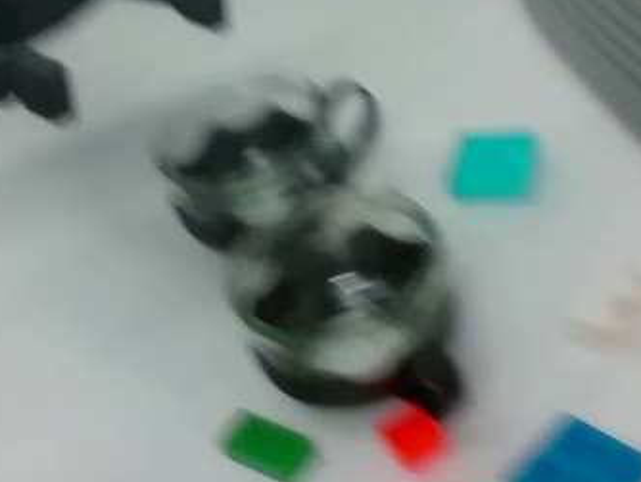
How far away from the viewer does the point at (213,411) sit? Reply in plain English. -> The point at (213,411) lies at roughly 44.1 centimeters from the camera.
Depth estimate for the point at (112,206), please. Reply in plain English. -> In this image, the depth of the point at (112,206) is roughly 55.8 centimeters.
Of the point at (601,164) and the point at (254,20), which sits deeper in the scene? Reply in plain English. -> Comparing how far the point at (601,164) and the point at (254,20) are from the camera, the farther is the point at (254,20).
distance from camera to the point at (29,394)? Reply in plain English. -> Looking through the camera, the point at (29,394) is about 47.5 centimeters away.
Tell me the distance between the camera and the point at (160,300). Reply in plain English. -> The camera is separated from the point at (160,300) by 49.7 centimeters.
